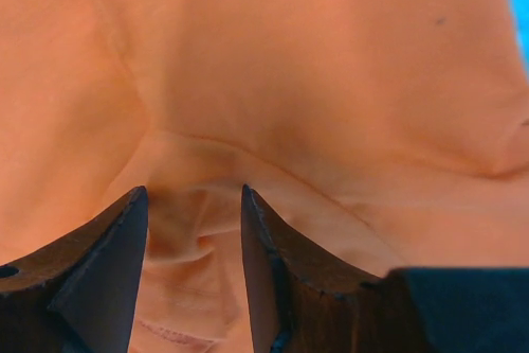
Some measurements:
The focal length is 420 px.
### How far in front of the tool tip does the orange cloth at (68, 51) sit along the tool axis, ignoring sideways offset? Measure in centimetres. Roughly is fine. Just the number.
3

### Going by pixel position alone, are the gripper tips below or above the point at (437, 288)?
above

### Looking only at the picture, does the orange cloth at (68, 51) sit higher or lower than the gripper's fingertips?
higher

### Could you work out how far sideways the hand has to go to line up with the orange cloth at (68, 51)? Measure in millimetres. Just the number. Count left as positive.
+43

